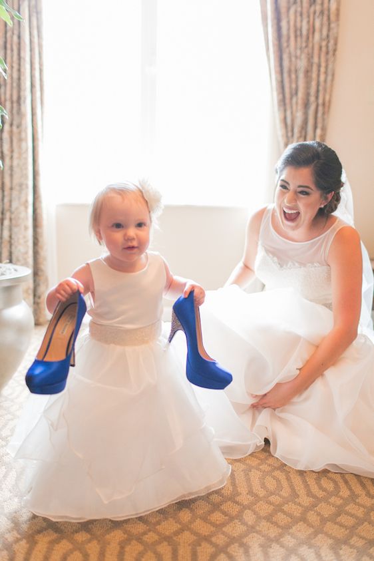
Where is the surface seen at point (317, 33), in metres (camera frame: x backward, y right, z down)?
(-2.71, 0.81, -1.54)

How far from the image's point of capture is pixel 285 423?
58.9 inches

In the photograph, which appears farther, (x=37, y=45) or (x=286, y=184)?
(x=37, y=45)

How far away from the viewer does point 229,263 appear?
3148mm

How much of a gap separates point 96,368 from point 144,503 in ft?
1.24

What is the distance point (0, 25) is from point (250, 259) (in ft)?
6.84

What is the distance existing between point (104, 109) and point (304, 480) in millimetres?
2571

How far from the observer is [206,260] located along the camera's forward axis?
3.13 m

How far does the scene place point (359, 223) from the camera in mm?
3070

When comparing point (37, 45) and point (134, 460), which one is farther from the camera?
point (37, 45)

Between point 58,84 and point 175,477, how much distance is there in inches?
104

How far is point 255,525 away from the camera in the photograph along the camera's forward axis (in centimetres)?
116

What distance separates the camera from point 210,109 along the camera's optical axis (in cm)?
303

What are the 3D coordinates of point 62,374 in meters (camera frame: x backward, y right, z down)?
(-1.02, -0.29, 0.22)

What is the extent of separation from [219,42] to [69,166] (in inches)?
51.6

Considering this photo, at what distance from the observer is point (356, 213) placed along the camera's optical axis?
120 inches

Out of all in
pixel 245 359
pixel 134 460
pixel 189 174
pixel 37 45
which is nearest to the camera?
pixel 134 460

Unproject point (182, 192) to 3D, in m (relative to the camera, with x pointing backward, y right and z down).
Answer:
(-3.13, -0.04, -0.63)

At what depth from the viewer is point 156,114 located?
3004 mm

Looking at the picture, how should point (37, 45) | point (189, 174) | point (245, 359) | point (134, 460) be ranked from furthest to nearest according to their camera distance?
point (189, 174) > point (37, 45) > point (245, 359) > point (134, 460)

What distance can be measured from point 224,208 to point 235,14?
1.27m

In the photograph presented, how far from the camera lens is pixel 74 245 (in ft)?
9.93
